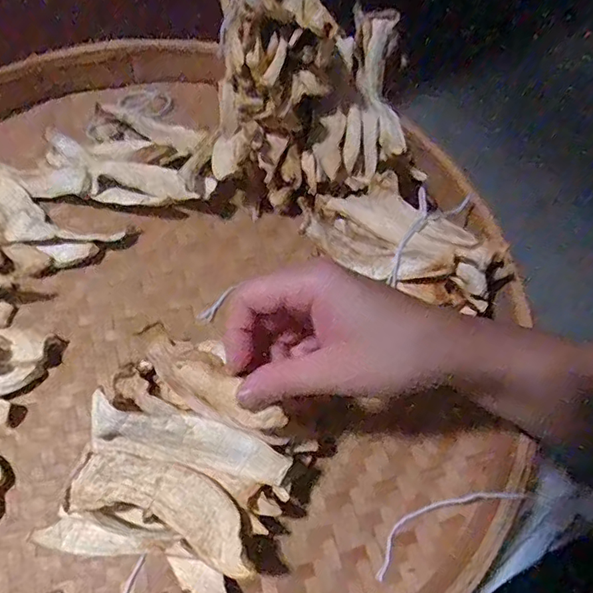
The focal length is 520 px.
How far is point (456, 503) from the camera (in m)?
0.332
